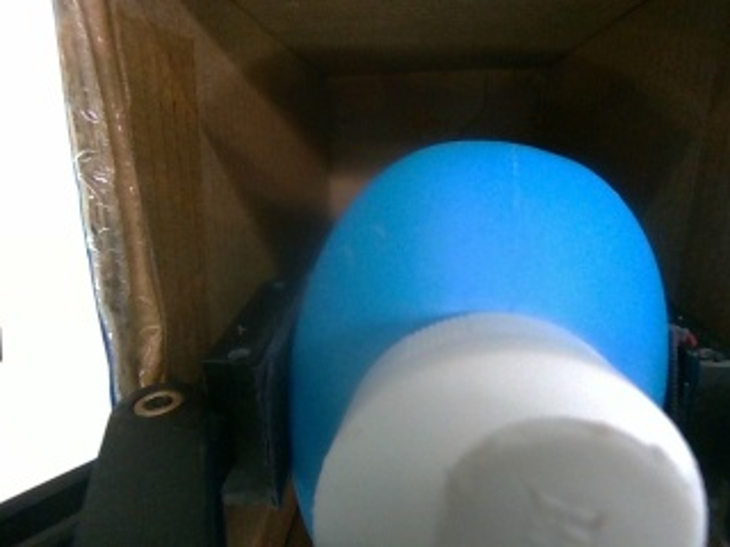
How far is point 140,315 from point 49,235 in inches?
9.47

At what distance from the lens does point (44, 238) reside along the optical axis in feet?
0.869

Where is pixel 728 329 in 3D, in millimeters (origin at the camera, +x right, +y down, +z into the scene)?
(53, 8, 68)

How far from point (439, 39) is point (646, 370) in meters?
0.118

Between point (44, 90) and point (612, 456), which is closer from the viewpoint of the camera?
point (612, 456)

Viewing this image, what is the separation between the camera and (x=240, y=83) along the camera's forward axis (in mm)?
95

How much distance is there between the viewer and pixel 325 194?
208 mm

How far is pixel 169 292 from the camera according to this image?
2.75 inches

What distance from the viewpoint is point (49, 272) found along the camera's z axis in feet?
0.884

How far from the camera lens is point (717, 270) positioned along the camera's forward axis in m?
0.070

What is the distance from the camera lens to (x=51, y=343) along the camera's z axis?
27.9 centimetres

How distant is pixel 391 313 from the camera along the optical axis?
6.9 cm

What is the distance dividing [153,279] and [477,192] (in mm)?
45

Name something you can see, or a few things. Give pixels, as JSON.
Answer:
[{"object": "white cap", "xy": [489, 377]}]

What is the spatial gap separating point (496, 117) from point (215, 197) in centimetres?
16.2

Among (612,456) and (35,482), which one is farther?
(35,482)

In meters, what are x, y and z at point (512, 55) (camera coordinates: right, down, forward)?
(0.054, -0.081, 0.179)

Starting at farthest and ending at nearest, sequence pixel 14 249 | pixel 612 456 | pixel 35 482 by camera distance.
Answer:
1. pixel 35 482
2. pixel 14 249
3. pixel 612 456
